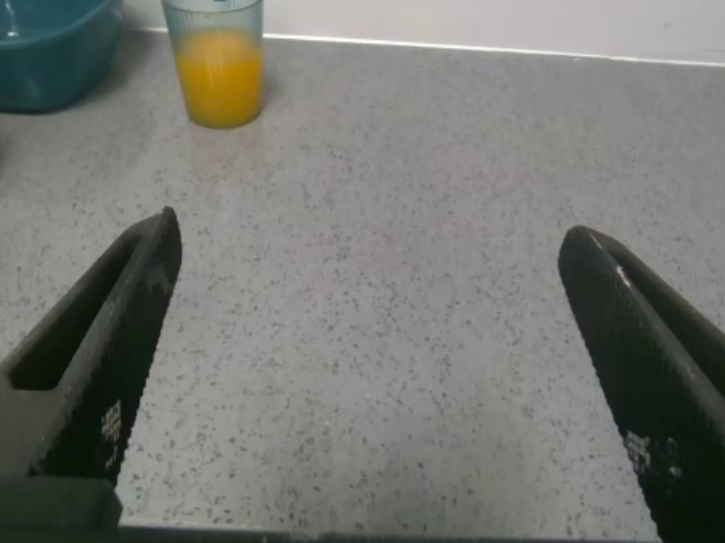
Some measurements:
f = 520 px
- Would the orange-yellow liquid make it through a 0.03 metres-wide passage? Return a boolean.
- False
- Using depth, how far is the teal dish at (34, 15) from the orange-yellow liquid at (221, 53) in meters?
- 0.297 metres.
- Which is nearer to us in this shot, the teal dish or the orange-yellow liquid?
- The orange-yellow liquid.
